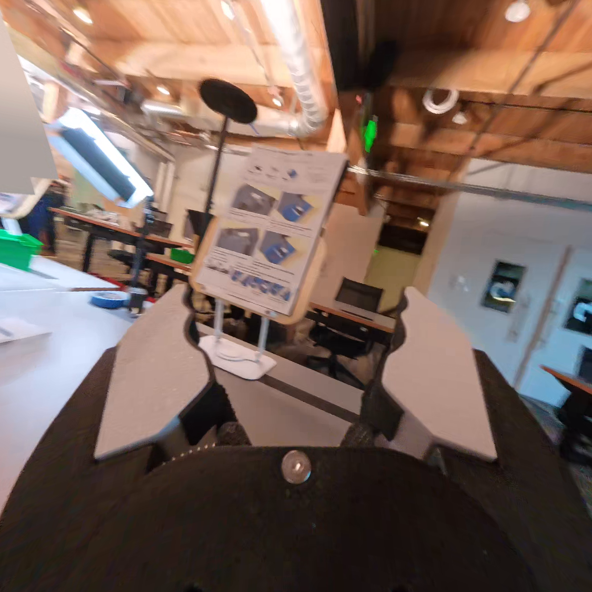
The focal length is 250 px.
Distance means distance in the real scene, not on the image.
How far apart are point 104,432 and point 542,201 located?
5320 mm

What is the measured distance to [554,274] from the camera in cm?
381.2

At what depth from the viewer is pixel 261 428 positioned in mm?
424

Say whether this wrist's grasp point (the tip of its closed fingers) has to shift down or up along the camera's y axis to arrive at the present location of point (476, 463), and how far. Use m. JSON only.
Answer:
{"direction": "down", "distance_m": 0.045}

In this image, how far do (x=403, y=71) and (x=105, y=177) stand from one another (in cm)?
318.0

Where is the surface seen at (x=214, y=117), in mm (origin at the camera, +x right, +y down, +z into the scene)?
(-1144, -2503, 3485)

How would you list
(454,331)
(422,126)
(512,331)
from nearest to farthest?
1. (454,331)
2. (422,126)
3. (512,331)

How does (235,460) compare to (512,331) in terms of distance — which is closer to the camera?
(235,460)

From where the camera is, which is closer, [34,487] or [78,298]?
[34,487]

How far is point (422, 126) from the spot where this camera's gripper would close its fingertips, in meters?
4.68

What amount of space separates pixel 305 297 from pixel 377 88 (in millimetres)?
2864

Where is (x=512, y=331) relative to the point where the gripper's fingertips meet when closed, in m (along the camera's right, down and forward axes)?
(3.483, 0.581, 3.849)

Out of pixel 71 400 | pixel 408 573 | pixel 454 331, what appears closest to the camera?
pixel 408 573

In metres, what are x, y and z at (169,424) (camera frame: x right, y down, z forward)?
(-0.031, 0.032, 0.061)

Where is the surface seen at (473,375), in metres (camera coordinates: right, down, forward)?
(0.053, 0.024, 0.075)

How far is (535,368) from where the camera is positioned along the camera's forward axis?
389.8cm

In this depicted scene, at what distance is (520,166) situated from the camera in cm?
383.9

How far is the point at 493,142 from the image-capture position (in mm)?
3427

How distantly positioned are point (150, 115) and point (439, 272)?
5494 mm

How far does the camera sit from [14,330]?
1.559 ft

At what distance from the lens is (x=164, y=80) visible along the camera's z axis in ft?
12.74

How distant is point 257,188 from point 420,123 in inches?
164.35

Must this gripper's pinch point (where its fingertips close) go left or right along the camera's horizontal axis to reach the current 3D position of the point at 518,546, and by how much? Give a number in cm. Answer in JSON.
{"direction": "right", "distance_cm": 3.9}

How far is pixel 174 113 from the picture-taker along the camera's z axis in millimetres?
3786

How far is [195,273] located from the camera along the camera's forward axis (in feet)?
2.20

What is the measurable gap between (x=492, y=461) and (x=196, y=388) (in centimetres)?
7.4

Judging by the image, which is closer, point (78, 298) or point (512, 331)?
point (78, 298)
